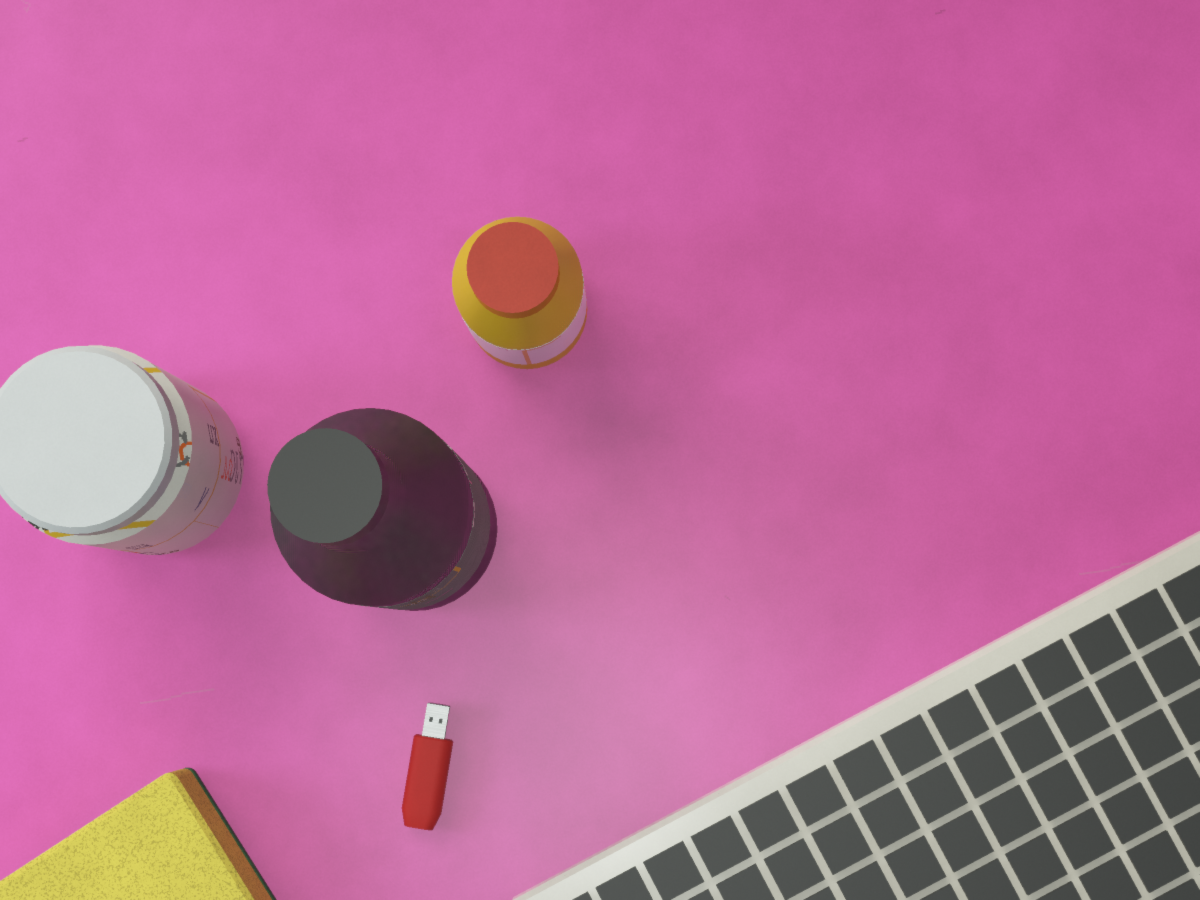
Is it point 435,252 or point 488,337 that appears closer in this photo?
point 488,337

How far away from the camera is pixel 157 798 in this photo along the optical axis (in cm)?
76.0

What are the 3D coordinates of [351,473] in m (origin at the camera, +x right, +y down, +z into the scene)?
(-0.065, 0.006, 0.571)

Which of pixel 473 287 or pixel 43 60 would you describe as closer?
pixel 473 287

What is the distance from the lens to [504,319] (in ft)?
2.391

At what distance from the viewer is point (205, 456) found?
72.8 centimetres

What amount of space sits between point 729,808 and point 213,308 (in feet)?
0.859

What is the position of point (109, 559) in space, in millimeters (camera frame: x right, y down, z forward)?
(-179, 40, 802)

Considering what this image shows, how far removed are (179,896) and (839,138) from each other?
1.181ft

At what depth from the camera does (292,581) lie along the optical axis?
2.626 feet

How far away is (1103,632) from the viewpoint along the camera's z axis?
30.58 inches

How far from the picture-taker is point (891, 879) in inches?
30.46

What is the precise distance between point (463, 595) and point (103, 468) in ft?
0.530

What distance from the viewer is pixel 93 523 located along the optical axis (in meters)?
0.685

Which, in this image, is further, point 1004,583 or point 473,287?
point 1004,583

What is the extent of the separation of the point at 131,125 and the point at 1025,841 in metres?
0.417

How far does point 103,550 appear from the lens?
80.3 centimetres

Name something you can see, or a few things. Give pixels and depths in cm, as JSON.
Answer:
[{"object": "bottle", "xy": [521, 292], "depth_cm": 71.4}, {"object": "plug", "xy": [428, 770], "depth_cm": 78.2}]
